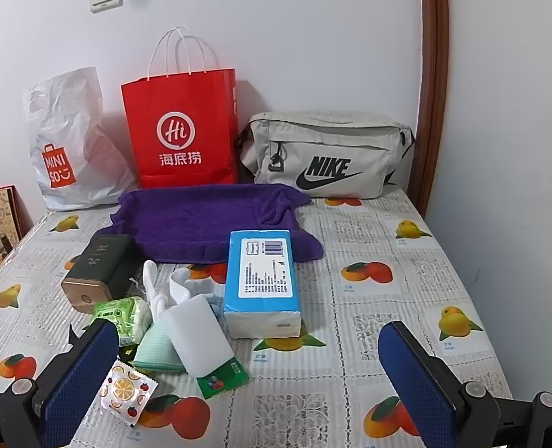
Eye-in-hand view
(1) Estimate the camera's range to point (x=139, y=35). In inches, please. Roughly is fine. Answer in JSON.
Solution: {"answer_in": 23}
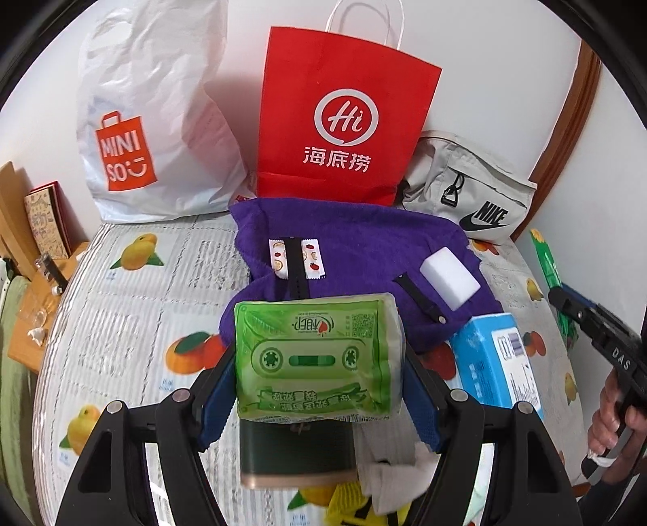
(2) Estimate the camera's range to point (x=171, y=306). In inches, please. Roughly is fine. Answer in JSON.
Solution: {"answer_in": 9}
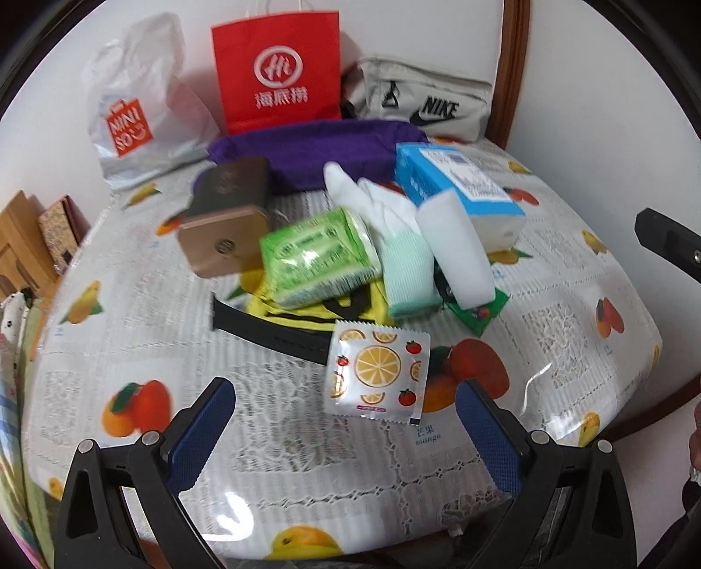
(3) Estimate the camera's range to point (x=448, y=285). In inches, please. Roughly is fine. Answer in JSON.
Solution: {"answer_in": 8}
